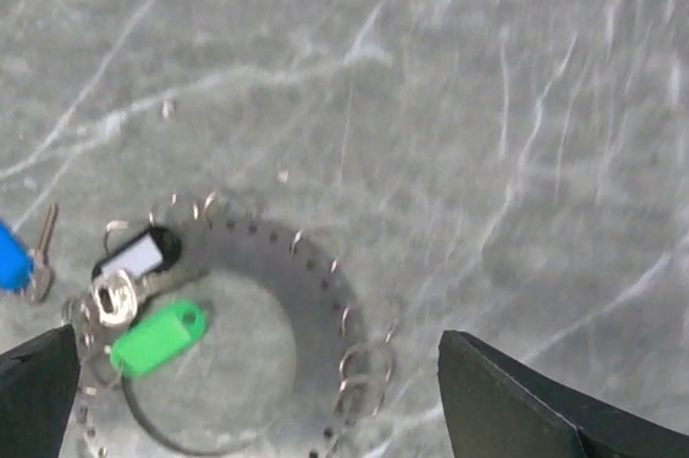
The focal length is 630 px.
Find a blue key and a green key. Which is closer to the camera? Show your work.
Blue key: at (2, 254), depth ~ 32.8 cm
Green key: at (156, 337), depth ~ 29.3 cm
Compare the depths: 29.3 < 32.8
Closer to the camera: green key
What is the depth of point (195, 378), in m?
0.295
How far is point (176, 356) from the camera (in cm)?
29.9
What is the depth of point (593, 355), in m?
0.259
